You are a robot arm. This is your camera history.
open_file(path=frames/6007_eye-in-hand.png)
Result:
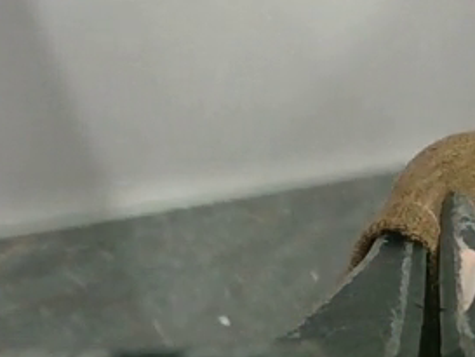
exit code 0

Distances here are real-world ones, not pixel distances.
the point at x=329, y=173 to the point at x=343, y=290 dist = 0.766 m.
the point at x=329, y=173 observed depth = 0.859 m.
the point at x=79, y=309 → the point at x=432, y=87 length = 0.428 m.
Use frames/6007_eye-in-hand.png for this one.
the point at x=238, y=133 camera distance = 0.805 m.
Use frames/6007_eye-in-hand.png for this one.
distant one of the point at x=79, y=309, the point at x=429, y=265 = The point at x=79, y=309.
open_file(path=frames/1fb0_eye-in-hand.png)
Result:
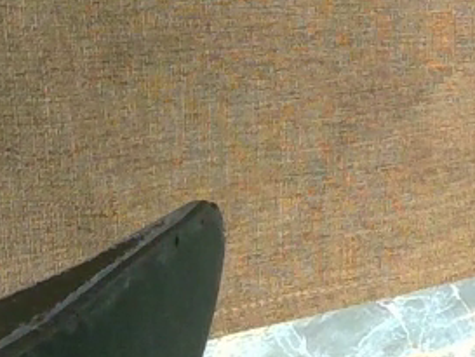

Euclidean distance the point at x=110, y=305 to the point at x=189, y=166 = 0.145 m.
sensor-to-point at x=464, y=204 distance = 0.294 m.
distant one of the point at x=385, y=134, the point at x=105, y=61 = The point at x=385, y=134.
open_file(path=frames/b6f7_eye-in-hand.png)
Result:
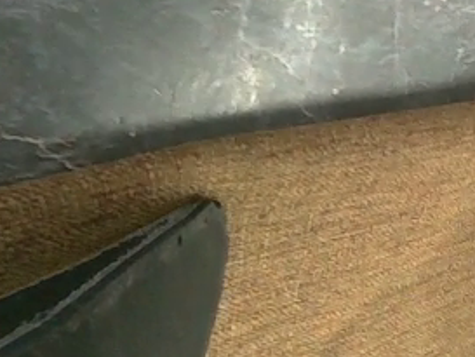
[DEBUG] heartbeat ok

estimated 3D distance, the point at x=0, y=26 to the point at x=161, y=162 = 0.036 m.
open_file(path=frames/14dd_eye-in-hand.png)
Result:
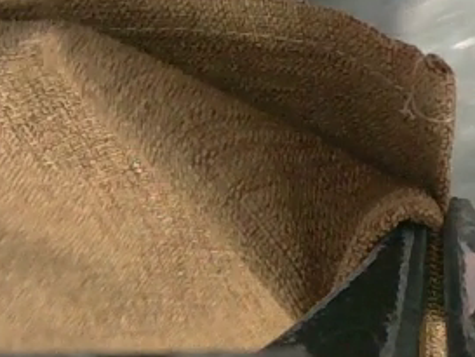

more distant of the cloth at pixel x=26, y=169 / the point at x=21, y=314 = The point at x=21, y=314.
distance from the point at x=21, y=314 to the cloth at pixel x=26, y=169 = 0.054 m.
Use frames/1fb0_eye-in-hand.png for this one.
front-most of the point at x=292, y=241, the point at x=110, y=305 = The point at x=110, y=305.
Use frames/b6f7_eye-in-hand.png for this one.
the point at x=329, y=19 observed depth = 0.155 m.
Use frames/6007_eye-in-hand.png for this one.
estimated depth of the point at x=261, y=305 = 0.713 m.
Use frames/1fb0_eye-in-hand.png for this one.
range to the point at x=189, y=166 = 0.251 m.
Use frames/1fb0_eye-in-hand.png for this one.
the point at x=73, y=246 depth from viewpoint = 0.245 m.
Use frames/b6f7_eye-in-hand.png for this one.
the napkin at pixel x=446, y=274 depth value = 0.211 m.
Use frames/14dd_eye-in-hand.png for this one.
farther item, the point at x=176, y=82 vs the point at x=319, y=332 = The point at x=176, y=82.
